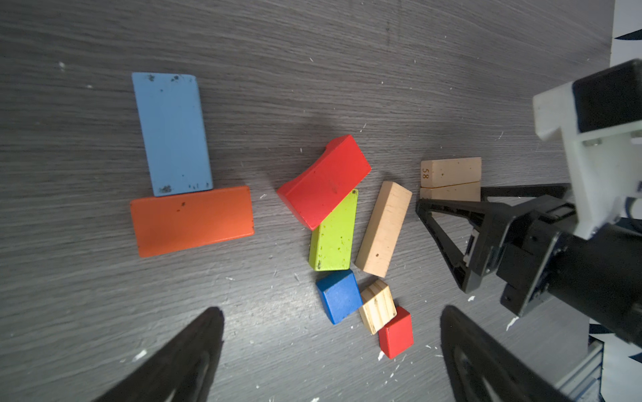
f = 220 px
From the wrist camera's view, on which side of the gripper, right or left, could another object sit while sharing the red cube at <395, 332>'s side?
right
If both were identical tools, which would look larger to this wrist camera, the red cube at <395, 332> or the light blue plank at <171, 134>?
the light blue plank
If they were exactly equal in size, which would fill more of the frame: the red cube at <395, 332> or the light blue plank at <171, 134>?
the light blue plank
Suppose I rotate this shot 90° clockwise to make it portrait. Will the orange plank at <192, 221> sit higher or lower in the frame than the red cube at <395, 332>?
higher
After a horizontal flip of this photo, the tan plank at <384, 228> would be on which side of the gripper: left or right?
left
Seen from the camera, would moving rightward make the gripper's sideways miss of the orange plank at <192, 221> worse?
yes
